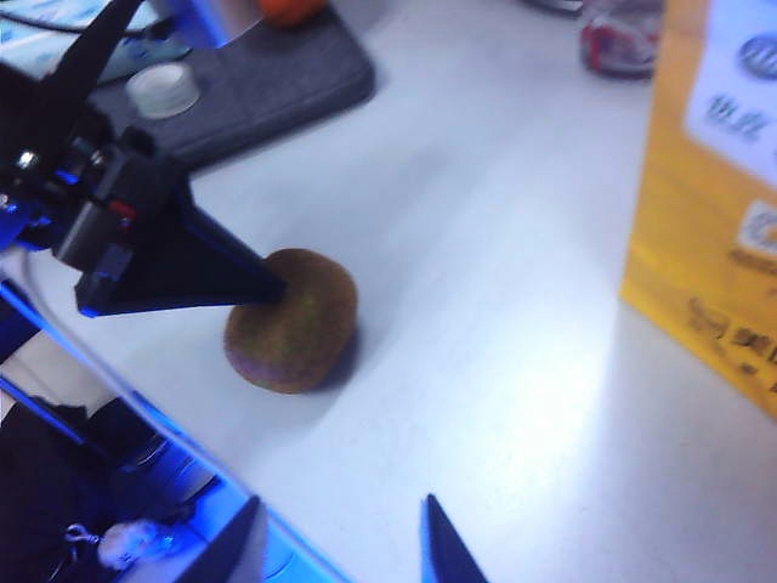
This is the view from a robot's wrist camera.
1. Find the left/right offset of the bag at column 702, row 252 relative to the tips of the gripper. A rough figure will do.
Right 5 inches.
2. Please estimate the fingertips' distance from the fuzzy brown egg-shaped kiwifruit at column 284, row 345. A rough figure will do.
Around 6 inches.
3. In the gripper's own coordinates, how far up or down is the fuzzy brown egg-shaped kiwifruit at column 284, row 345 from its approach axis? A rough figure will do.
Down 3 inches.
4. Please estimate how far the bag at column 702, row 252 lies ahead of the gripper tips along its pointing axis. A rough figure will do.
Around 5 inches.
